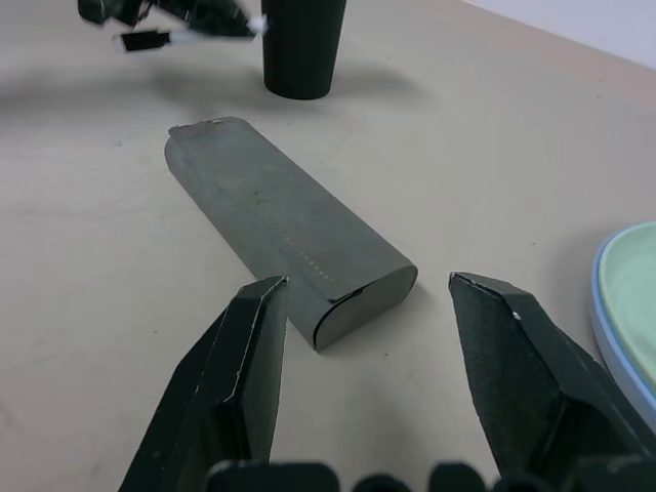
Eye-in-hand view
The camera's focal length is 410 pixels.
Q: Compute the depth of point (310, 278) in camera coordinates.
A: 15.8 cm
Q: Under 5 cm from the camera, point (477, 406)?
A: nope
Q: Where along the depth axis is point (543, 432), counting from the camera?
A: 6.3 cm
